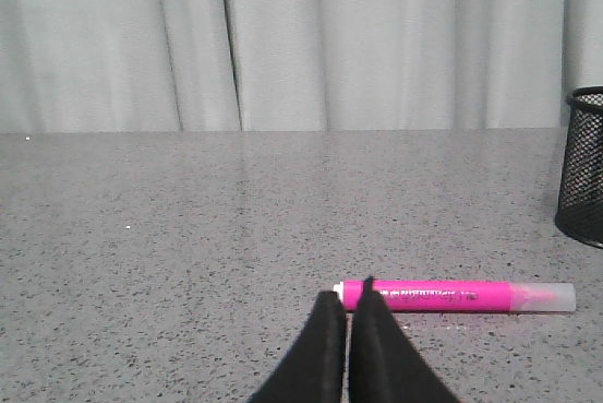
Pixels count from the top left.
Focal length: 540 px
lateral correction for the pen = right
